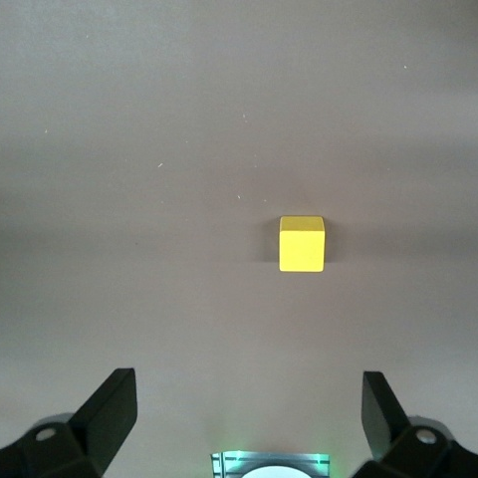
Q1. what's the side-to-side gap from the fingers to the yellow block
In cm, please. Count right as positive.
A1. 3.8

Q2. remaining gripper advance to the yellow block in cm?
A2. 25.7

